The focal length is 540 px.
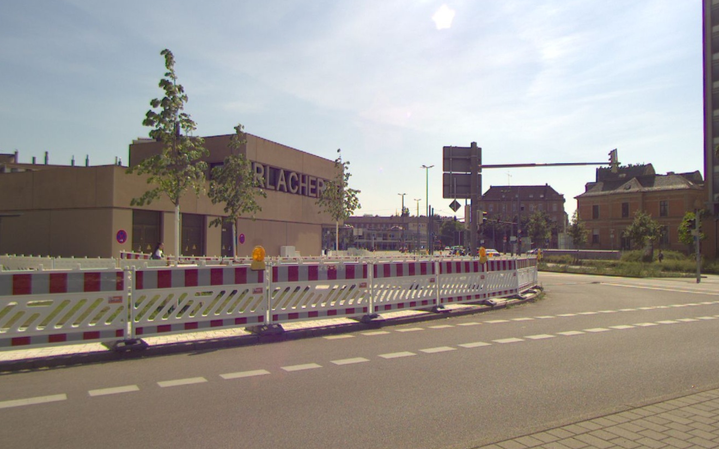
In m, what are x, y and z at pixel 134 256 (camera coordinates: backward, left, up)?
(-19.02, 8.05, -1.11)

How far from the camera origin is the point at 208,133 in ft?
103

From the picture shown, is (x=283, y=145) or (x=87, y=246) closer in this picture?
(x=87, y=246)

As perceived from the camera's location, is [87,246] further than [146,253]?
Yes

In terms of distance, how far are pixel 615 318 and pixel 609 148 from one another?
19.8 m

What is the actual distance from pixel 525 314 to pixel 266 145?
24139mm

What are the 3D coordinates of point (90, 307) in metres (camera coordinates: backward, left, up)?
(-14.08, 7.15, -2.12)

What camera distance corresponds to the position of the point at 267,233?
106 feet

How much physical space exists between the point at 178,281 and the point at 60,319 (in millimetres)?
4463

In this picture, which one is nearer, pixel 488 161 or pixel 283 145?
pixel 488 161

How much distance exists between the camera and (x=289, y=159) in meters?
35.0

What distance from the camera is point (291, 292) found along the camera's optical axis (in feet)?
55.3

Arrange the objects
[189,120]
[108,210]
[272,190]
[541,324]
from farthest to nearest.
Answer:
1. [272,190]
2. [108,210]
3. [189,120]
4. [541,324]

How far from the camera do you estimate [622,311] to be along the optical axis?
11.3 metres

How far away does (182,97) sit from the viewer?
12872mm

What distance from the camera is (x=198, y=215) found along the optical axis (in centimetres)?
2719

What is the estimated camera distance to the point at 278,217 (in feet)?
110

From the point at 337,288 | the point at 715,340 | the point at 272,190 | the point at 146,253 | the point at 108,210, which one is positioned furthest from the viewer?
the point at 272,190

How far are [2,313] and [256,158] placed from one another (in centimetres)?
1948

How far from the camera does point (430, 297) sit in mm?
11539

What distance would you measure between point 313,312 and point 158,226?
1728 cm

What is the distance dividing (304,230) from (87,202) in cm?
1627

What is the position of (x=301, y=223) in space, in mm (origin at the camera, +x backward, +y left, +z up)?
(-36141, 3962, 77)
